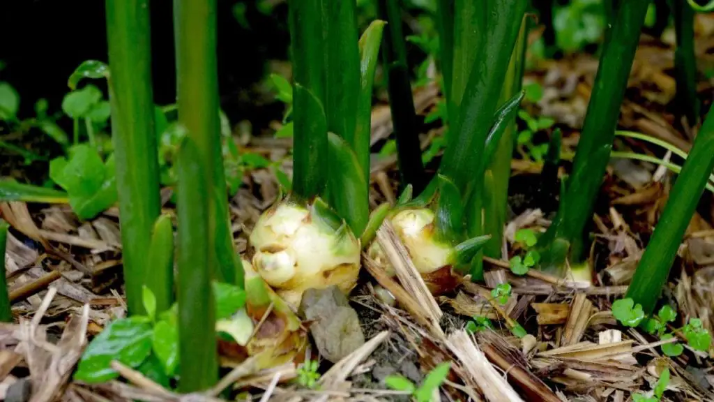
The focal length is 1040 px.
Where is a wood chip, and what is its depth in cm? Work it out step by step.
Position in the image: (576, 319)
Edges: (566, 345), (585, 294)
Apparent size = sqrt((585 - 566)^2 + (345 - 294)^2) = 54 px
True size ≈ 1.9 cm
Depth = focal length * true size / apparent size = 1040 * 1.9 / 54 = 36.6 cm
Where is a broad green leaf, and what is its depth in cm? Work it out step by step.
Position in the image: (347, 184)
Edges: (334, 134), (360, 235)
Apparent size = sqrt((360 - 334)^2 + (235 - 134)^2) = 104 px
True size ≈ 3.4 cm
Depth = focal length * true size / apparent size = 1040 * 3.4 / 104 = 34.0 cm
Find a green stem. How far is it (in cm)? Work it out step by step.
Position in the image: (194, 269)
Edges: (183, 0), (200, 389)
Apparent size = sqrt((200 - 183)^2 + (389 - 0)^2) = 389 px
True size ≈ 10.2 cm
Depth = focal length * true size / apparent size = 1040 * 10.2 / 389 = 27.3 cm
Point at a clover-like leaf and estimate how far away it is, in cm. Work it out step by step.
Position in the image: (116, 348)
Edges: (76, 379), (150, 323)
Apparent size = sqrt((150 - 76)^2 + (379 - 323)^2) = 93 px
True size ≈ 2.6 cm
Depth = focal length * true size / apparent size = 1040 * 2.6 / 93 = 29.1 cm
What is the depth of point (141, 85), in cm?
28.4
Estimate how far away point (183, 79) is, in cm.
26.1
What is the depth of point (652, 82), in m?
0.534
